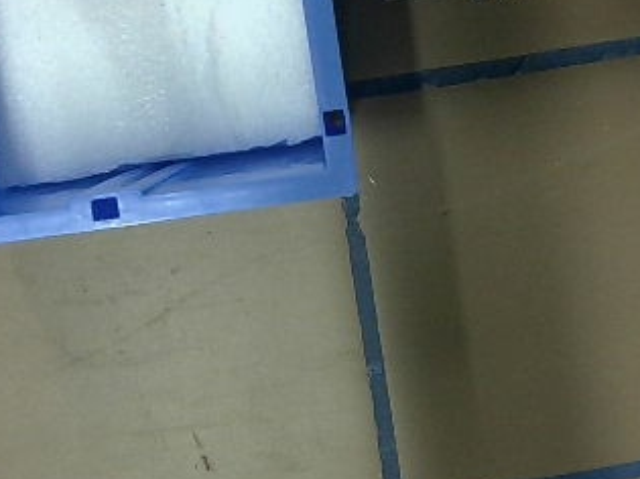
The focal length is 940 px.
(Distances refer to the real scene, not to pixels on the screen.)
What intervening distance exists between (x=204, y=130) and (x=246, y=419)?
168 mm

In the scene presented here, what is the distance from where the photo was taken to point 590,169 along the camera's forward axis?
0.512 metres

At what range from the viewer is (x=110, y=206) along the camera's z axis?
377mm

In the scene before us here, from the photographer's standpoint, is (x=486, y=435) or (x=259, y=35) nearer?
(x=259, y=35)

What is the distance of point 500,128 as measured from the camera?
50.9 cm

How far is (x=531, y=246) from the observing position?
519 mm

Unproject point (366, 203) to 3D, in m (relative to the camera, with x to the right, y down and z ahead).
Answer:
(0.026, -0.020, 0.517)

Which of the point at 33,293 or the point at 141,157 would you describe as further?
the point at 33,293

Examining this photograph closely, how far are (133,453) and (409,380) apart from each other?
16.0cm

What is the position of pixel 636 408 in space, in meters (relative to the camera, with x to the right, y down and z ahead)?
(0.181, 0.097, 0.532)

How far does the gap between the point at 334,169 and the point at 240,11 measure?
0.448ft

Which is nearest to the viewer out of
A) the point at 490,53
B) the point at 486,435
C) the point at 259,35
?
the point at 259,35

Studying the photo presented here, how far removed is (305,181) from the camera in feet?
1.221

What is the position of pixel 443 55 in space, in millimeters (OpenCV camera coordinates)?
(67, -100, 504)

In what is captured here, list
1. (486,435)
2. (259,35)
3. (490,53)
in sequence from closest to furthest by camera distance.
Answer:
(259,35) < (490,53) < (486,435)

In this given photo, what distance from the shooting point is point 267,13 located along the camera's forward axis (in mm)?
468

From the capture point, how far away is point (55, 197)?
43.3 centimetres

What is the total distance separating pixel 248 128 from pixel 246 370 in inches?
5.54

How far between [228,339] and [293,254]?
6.0 centimetres

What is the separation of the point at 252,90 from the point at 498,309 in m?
0.183

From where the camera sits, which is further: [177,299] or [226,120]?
[177,299]

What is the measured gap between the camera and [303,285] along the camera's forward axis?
52.4cm

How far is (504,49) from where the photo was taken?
503 millimetres
